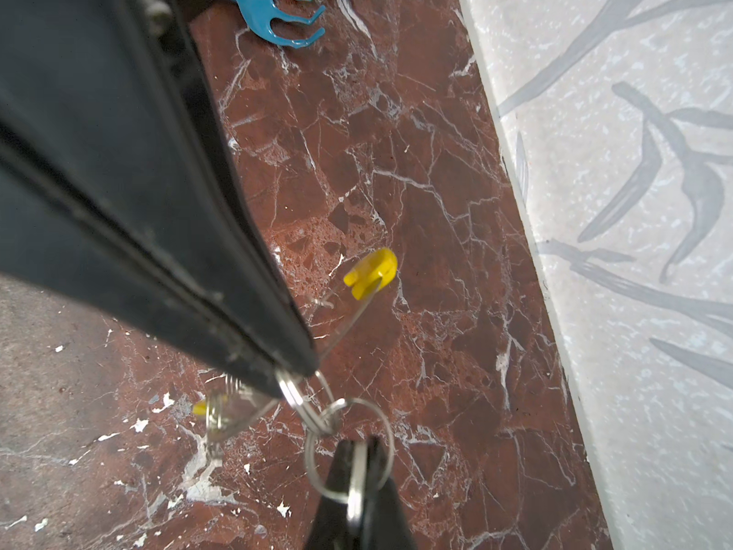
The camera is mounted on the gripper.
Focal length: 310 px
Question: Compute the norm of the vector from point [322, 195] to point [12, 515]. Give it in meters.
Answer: 0.342

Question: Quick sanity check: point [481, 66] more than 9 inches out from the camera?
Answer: Yep.

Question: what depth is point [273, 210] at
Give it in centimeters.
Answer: 31.3

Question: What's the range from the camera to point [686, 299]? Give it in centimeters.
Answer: 34.8

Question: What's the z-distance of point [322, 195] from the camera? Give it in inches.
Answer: 13.2

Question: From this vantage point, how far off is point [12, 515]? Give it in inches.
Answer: 8.3

